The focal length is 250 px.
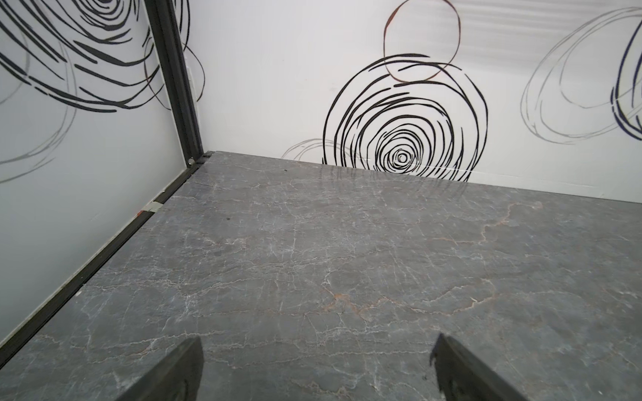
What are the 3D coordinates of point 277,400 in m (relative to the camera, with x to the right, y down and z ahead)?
(-0.034, 0.145, 0.188)

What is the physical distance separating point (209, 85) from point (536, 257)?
589mm

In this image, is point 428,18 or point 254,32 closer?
point 428,18

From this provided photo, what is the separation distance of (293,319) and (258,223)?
0.14m

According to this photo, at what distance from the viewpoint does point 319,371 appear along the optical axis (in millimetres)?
207

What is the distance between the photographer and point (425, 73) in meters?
0.44

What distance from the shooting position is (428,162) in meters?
0.52

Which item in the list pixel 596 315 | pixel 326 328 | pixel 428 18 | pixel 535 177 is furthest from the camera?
pixel 535 177

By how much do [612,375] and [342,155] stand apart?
438 millimetres

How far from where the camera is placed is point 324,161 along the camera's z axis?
0.53m

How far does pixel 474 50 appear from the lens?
1.359ft

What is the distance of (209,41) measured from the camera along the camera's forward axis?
0.44 meters

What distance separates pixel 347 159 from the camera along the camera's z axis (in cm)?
52.5

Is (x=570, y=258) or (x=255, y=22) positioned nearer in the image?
(x=570, y=258)

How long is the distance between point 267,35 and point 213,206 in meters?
0.28

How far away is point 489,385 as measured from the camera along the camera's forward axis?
0.219ft

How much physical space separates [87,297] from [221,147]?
1.156 feet

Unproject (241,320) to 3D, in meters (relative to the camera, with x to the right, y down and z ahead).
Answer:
(-0.077, 0.108, 0.236)

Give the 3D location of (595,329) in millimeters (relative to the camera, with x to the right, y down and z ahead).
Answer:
(285, 126, 260)

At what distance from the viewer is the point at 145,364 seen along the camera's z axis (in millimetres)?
200

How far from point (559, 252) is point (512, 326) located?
17.4 centimetres

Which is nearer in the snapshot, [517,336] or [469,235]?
[517,336]

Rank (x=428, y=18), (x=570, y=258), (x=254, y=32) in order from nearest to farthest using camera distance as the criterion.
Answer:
(x=570, y=258) → (x=428, y=18) → (x=254, y=32)
